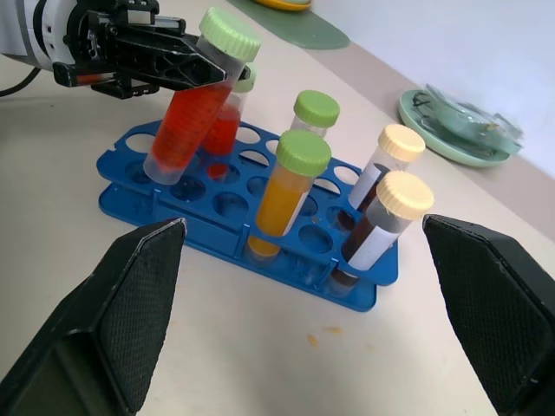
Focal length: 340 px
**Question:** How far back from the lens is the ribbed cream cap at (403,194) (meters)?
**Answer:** 0.207 meters.

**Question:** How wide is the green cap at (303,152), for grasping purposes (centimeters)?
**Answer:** 3.3 centimeters wide.

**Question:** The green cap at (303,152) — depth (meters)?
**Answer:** 0.209 meters, roughly.

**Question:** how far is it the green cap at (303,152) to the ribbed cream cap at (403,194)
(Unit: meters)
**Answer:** Around 0.066 meters.

